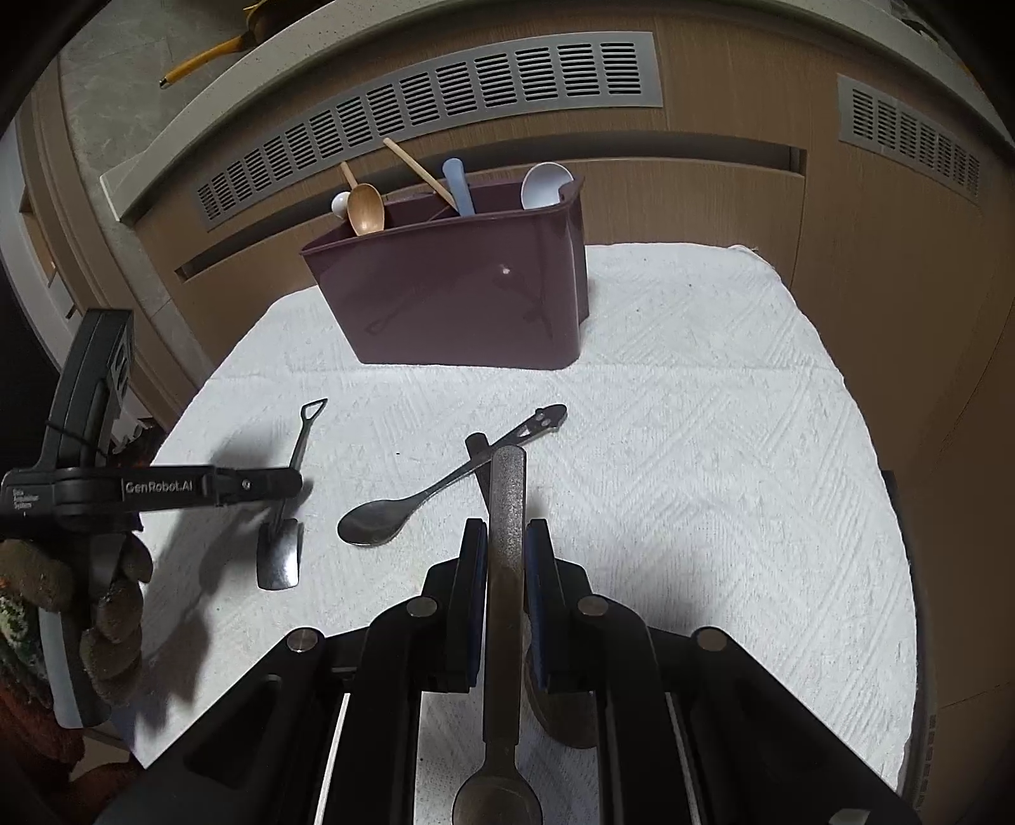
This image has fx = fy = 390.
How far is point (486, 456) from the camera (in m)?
0.207
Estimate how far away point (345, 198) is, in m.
0.249
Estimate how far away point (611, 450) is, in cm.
19.4
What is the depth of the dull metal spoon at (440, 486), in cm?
20.6
